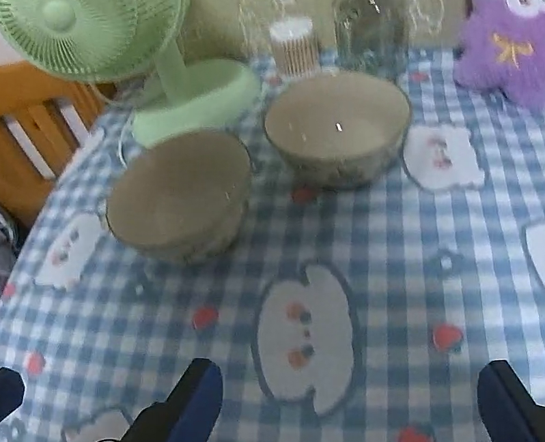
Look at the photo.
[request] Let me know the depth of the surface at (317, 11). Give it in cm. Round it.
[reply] Looks like 50 centimeters.
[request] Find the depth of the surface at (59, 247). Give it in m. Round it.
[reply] Looks like 0.42 meters.
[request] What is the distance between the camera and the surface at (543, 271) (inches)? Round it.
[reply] Estimated at 11 inches.
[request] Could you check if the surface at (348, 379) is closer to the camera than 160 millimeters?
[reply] No
